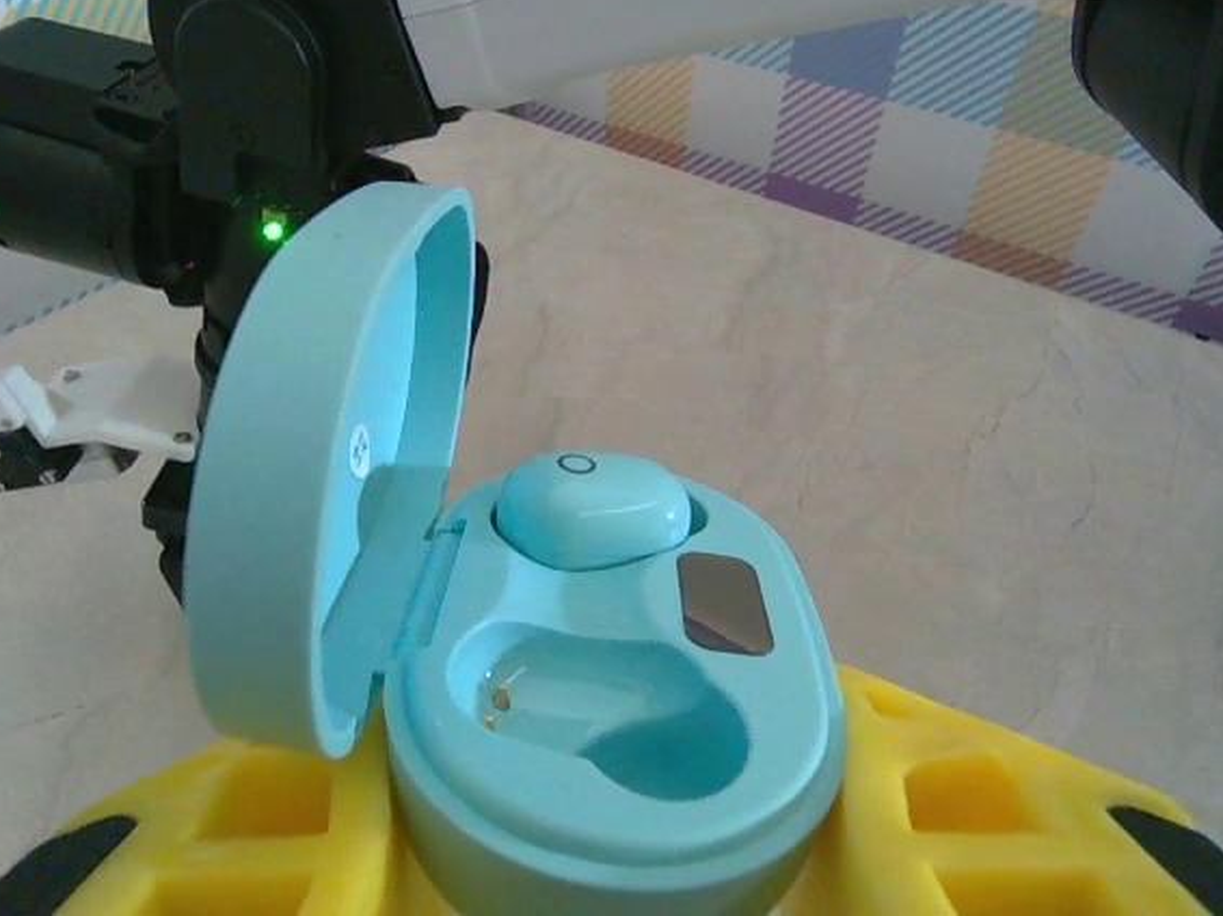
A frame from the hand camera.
[request] To drag the earbud located at x=575, y=510 away from the lid, should I pull it leftward in the picture?
A) no
B) yes
[reply] A) no
[request] Would a hand coming straight in from the right edge of the frame pass the earbud located at x=575, y=510's horizontal position before reaching the lid's?
A) yes
B) no
[reply] A) yes
[request] Suppose you skip the earbud located at x=575, y=510 except when it is farther from the camera than the lid. Do you skip the earbud located at x=575, y=510?
A) yes
B) no
[reply] B) no
[request] Is `depth(the lid) - depth(the earbud located at x=575, y=510)` negative or positive?
A) positive
B) negative
[reply] B) negative
